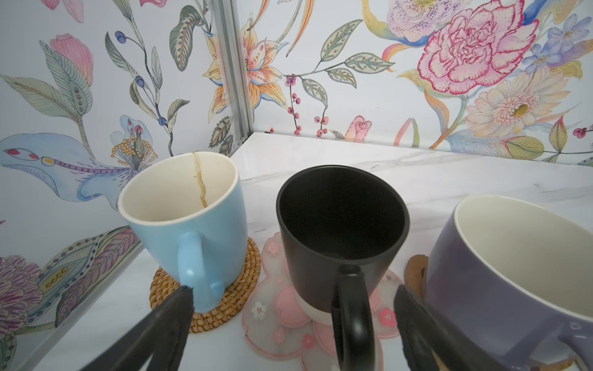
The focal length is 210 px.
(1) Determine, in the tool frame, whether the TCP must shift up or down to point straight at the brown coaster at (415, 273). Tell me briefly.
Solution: Go down.
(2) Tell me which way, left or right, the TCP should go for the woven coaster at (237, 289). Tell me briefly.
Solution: Left, judging by the image.
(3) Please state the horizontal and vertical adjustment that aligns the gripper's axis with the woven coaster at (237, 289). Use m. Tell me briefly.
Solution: You'd move 0.052m to the left and 0.089m down.
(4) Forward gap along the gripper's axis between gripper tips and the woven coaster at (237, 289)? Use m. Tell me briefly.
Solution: 0.075m in the pointing direction.
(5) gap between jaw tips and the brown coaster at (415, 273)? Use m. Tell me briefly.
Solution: Distance is 0.174m.
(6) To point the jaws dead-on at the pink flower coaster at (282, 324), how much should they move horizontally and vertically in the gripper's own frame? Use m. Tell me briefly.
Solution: The offset is 0.008m to the left and 0.096m down.
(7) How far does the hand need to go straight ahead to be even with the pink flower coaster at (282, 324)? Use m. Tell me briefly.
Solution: 0.047m from the fingertips.
